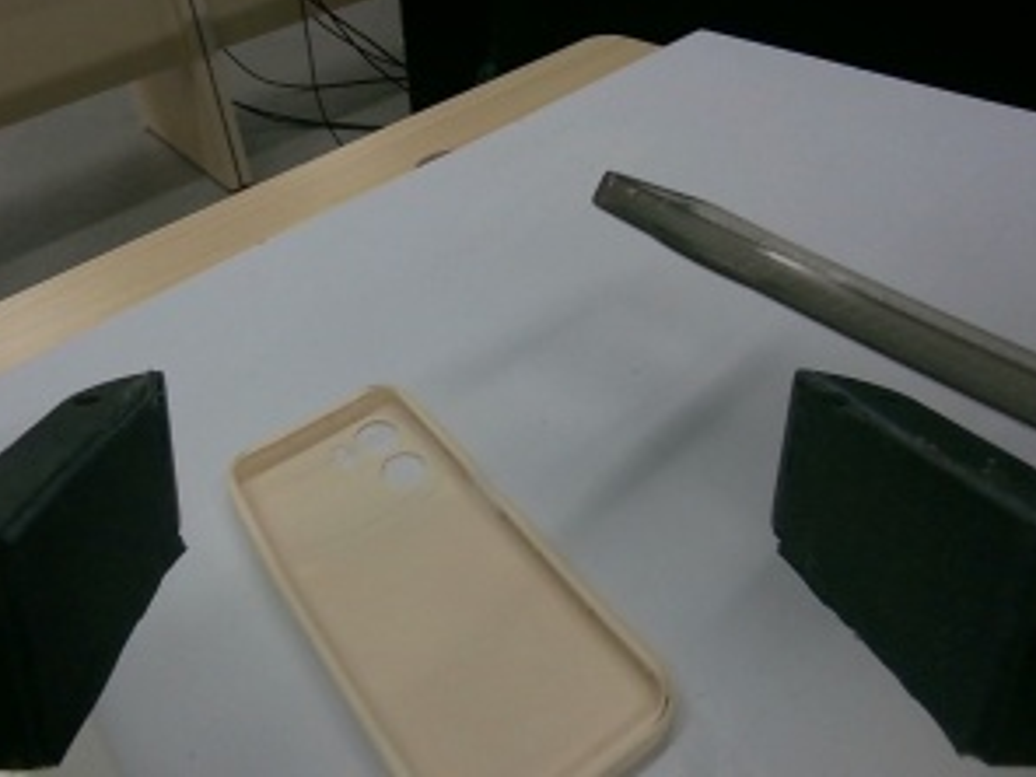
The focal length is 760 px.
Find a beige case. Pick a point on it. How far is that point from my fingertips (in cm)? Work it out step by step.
Where the fingertips would meet: at (480, 408), depth ≈ 11.4 cm
Beige case: at (502, 680), depth ≈ 23.2 cm
Ahead = object depth - fingertip depth = 23.2 - 11.4 = 11.8 cm
Right of the fingertips ≈ 1.7 cm
Down from the fingertips ≈ 9.1 cm
Distance = √(ahead² + right² + down²) = √(11.8² + 1.7² + 9.1²) = 15.0 cm
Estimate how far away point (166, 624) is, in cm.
25.8
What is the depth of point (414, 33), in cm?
151.6
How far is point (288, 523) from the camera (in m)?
0.283
